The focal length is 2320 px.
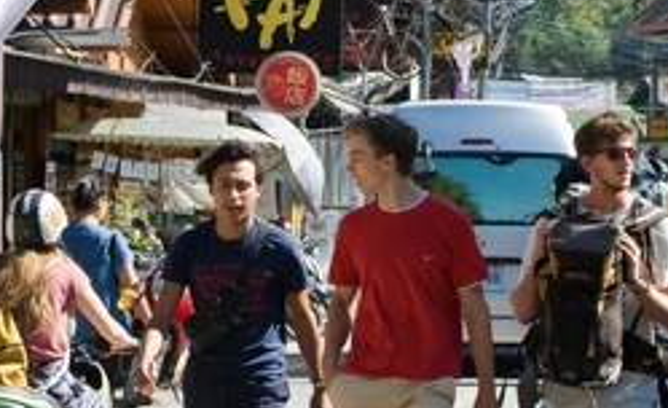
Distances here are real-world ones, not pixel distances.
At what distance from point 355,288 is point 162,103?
64.7 ft

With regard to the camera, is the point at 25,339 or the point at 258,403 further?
the point at 25,339

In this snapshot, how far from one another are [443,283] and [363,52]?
33.4m

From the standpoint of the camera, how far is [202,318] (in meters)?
8.95

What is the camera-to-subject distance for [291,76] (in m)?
27.2

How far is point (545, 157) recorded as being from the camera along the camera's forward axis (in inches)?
934

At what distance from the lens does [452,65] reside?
56.6 m

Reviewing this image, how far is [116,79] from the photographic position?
25615 millimetres

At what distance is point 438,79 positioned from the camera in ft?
195

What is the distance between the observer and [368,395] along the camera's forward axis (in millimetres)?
8559

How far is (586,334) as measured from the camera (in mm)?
8651

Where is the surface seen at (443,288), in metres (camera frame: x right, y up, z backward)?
(0.41, -0.31, -8.61)

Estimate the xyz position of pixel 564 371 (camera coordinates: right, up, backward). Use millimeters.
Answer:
(860, -625, -8659)

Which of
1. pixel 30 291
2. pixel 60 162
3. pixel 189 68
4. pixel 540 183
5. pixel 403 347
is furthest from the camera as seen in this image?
pixel 189 68

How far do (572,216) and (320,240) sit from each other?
72.5ft

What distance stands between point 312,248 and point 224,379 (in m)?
19.6

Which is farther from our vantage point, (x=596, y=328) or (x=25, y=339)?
(x=25, y=339)

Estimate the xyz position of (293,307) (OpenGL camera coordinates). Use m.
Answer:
(-0.16, -0.40, -9.07)

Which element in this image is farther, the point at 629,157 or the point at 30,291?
the point at 30,291

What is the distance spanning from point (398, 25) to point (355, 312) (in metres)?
37.7

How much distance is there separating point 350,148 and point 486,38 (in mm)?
44297

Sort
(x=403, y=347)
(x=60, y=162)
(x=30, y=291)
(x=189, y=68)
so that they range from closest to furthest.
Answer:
(x=403, y=347)
(x=30, y=291)
(x=60, y=162)
(x=189, y=68)

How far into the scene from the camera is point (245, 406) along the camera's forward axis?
8868 mm
